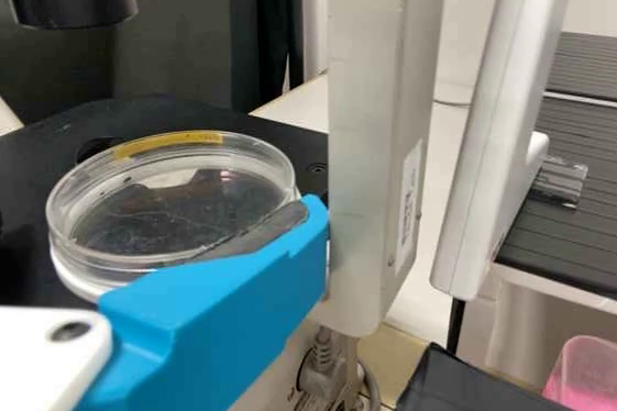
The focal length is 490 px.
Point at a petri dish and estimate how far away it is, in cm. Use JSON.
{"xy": [155, 200], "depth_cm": 21.8}
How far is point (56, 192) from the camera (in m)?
0.195
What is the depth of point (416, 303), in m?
0.412
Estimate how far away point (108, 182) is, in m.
0.221
